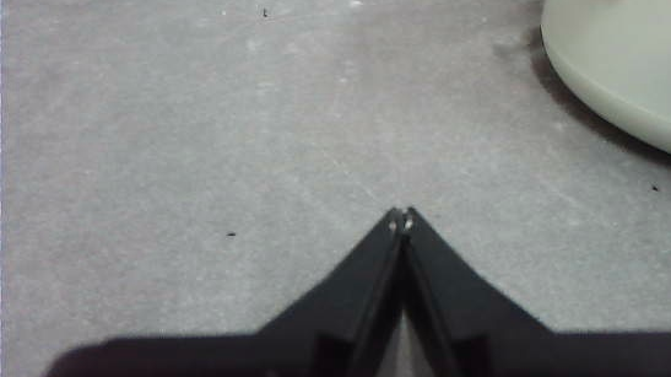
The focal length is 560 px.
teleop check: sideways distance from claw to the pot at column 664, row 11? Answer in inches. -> 4.9 to the right
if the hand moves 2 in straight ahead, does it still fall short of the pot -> yes
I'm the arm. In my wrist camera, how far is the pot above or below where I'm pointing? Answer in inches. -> 1.0 up
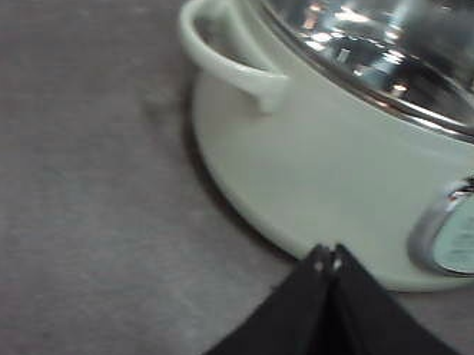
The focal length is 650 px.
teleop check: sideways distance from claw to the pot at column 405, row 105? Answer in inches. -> 1.4 to the right
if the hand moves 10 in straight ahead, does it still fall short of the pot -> no
